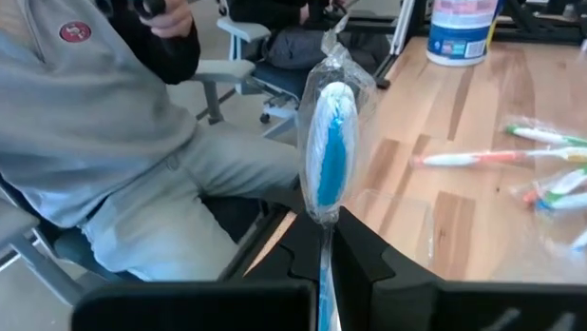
In this photo, does point (540,100) lie less than 80 cm from the point the shot was taken from? Answer: Yes
Say the depth of point (561,172). Answer: 34.4 cm
Need depth of point (37,173) from the camera. Answer: 60.8 cm
From this vantage point, how far off is point (386,190)? Answer: 35.6 cm
How far from the camera would you say point (76,191) is? Answer: 63.3 cm
